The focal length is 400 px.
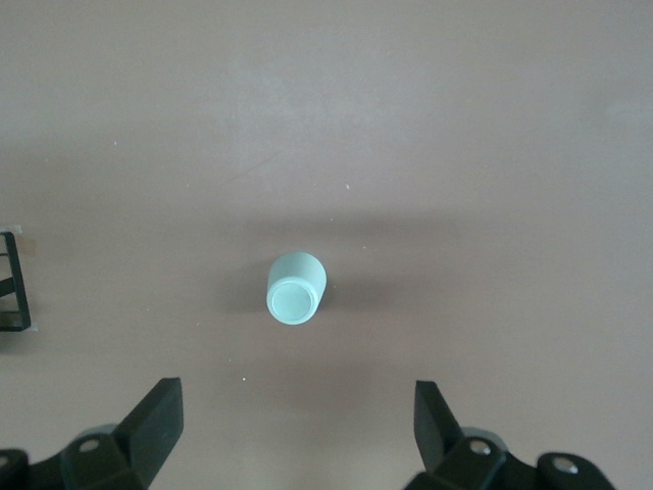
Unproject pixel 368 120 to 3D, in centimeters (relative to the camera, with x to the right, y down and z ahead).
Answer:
(4.7, -15.0, 47.2)

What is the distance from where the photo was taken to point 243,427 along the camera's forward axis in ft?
1.84

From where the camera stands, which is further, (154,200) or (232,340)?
(232,340)

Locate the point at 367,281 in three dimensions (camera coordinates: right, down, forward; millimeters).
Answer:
(50, 45, 515)

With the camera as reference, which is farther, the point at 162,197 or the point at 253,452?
the point at 253,452

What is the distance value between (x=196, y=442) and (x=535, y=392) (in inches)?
19.23

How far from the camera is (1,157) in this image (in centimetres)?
47.8

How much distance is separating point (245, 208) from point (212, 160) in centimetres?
7.0

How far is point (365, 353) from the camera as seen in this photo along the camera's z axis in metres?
0.54

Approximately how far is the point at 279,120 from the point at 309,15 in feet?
0.40

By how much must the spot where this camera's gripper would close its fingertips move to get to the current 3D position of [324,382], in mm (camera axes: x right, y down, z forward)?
(5, 128, 382)

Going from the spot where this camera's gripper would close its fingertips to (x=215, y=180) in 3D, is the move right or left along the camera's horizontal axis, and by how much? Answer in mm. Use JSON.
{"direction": "left", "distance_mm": 129}

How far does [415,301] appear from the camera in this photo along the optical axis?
0.52 meters

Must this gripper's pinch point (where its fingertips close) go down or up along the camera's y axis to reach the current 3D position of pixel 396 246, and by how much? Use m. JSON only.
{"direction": "up", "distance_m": 0.060}

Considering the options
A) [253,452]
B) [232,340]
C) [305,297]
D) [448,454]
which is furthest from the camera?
[253,452]

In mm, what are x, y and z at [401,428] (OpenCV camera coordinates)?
(104, 260, 563)

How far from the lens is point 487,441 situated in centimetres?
10.9

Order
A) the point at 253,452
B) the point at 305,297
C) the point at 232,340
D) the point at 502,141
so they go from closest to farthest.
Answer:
the point at 305,297 < the point at 502,141 < the point at 232,340 < the point at 253,452

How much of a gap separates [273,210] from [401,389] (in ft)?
0.99

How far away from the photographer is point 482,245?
0.51 metres

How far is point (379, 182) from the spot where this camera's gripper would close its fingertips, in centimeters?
36.0

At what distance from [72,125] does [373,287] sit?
1.377 ft

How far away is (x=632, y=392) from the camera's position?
1.811 ft

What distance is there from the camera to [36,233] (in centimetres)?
49.8

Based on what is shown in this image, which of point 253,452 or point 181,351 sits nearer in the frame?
point 181,351

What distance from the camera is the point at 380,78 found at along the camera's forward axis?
0.46 meters

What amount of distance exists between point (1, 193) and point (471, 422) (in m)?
0.69
